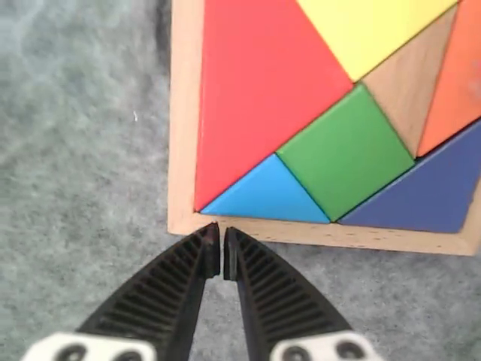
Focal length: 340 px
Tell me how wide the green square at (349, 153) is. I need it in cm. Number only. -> 4.0
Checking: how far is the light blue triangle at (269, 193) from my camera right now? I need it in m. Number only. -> 0.138
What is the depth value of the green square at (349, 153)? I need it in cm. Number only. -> 13.4
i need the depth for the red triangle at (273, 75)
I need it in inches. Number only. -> 4.9
